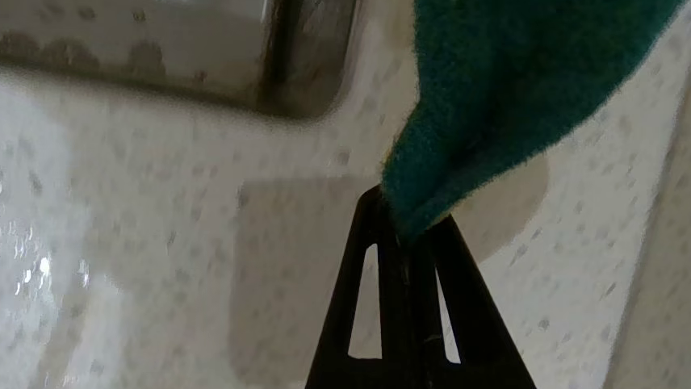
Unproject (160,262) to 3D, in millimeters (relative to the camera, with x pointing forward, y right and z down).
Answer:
(135, -48, 18)

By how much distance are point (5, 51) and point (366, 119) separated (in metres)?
0.09

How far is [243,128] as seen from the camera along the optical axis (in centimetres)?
13.6

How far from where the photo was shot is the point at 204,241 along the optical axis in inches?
5.38

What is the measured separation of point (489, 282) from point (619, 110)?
65 mm

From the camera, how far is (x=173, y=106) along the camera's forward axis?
5.23 inches

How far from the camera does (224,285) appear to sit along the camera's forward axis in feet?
0.46

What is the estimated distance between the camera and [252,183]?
138 millimetres

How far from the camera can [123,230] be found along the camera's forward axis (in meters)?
0.13

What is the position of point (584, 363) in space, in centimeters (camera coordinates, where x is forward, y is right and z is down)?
(16.4, 7.7, 5.4)

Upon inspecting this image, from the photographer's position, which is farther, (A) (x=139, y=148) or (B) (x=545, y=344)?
(B) (x=545, y=344)

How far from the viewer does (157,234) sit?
0.13m

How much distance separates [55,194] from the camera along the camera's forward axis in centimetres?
12.8

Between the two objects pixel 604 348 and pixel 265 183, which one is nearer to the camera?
pixel 265 183

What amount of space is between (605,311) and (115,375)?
146 millimetres

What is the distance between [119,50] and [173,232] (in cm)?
4.8
